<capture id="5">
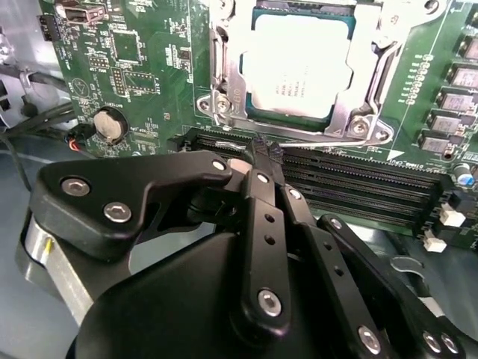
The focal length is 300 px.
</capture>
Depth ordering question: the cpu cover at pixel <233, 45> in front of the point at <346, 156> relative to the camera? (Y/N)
Y
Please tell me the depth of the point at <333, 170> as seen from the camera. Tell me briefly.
Depth: 16.4 cm.
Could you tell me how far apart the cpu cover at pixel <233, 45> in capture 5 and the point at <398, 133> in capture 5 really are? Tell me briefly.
Best guess: 9.0 cm.
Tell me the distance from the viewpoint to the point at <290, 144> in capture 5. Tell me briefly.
Roughly 16.2 cm from the viewpoint.
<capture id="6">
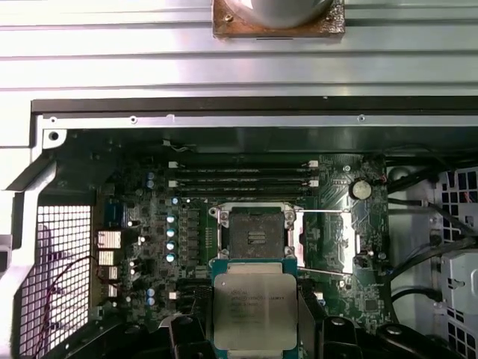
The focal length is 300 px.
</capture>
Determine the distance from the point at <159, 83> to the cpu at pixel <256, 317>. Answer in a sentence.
It's about 28.5 cm.
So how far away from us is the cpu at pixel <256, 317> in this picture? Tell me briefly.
Approximately 15.0 cm.
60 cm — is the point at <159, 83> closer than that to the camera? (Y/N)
Y
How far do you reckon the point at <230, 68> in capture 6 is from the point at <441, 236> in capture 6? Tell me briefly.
About 30.3 cm apart.
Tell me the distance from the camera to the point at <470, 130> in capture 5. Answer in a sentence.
It's 13.2 cm away.
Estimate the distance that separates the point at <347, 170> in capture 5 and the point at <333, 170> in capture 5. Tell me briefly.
Around 0.7 cm, point to point.
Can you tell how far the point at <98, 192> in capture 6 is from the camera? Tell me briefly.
Around 30.0 cm.
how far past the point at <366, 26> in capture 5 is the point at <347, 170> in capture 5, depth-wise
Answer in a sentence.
It's 4.6 cm deeper.
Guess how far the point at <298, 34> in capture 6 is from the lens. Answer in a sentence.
It's about 34.5 cm away.
